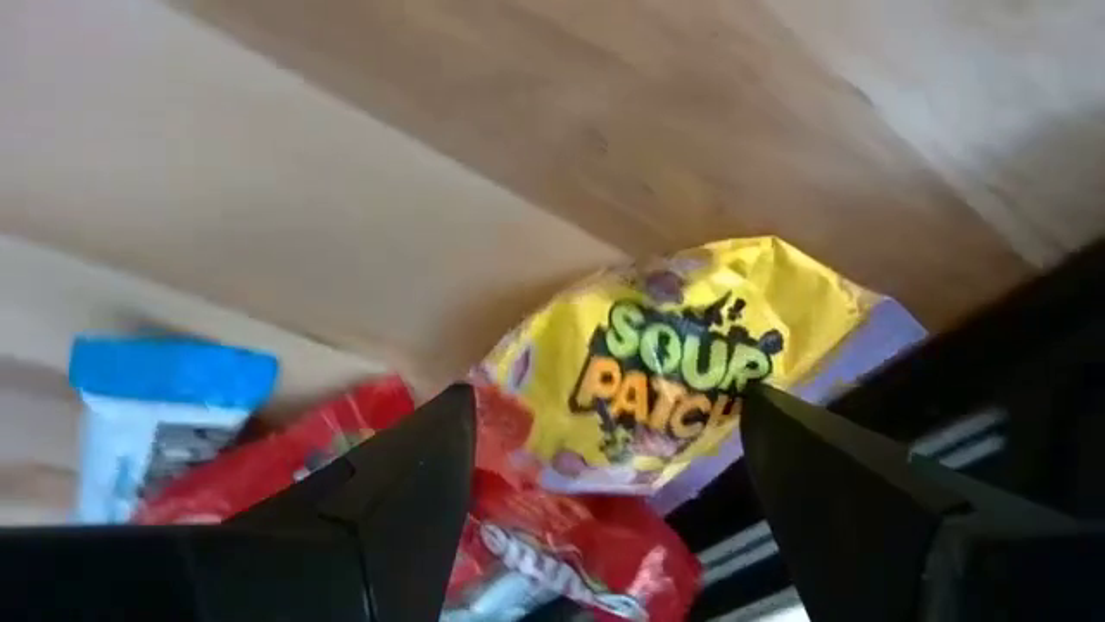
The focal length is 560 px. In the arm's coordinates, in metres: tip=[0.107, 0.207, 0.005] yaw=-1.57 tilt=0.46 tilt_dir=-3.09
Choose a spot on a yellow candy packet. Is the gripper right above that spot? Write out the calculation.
Yellow candy packet: pixel (627, 365)
Spot straight below the gripper: (616, 399)
Gap right in the picture: about 0.002 m
Gap up in the picture: about 0.007 m
Picture right, in the arm's axes = (cos(yaw), sin(yaw)) = (cos(-1.57), sin(-1.57)) = (0.001, -1.000)
Picture up, in the arm's axes = (-sin(yaw), cos(yaw)) = (1.000, 0.001)
Move = gap right * picture right + gap up * picture up = 0.002 * (0.001, -1.000) + 0.007 * (1.000, 0.001) = (0.007, -0.002) m
Target = tip + move = (0.107, 0.207) + (0.007, -0.002) = (0.114, 0.205) m
Distance to move = sqrt(0.007^2 + (-0.002)^2) = 0.007 m
Lined up (within 0.02 m)? 0.007 < 0.02, so yes
